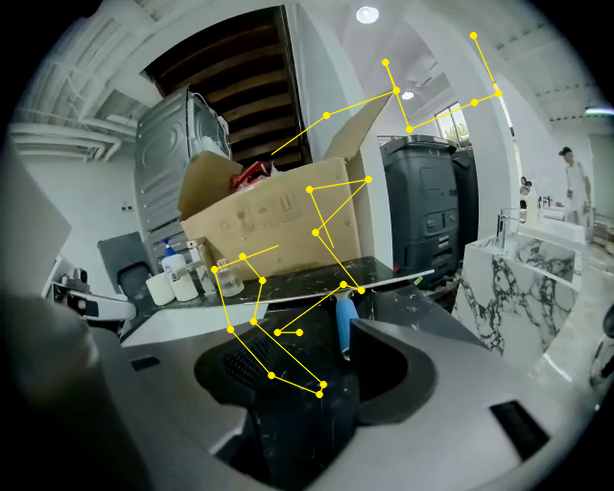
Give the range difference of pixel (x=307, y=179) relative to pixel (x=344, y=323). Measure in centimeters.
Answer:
With pixel (x=344, y=323) set to zero depth, pixel (x=307, y=179) sits at 16.4cm.
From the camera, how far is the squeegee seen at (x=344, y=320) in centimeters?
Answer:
The image puts the squeegee seen at (x=344, y=320) at a depth of 17.4cm.
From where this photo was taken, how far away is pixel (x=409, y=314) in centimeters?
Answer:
The image puts pixel (x=409, y=314) at a depth of 18.1cm.
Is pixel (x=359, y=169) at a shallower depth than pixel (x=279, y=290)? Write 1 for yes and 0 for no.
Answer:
0
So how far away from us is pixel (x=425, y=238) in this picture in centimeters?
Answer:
As far as I can tell, pixel (x=425, y=238) is 72.4cm from the camera.
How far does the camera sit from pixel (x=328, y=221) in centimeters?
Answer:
Relative to the camera, pixel (x=328, y=221) sits at a depth of 38.3cm.
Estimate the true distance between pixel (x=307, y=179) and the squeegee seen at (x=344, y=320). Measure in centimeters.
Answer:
The squeegee seen at (x=344, y=320) lies at a distance from pixel (x=307, y=179) of about 30.9cm.
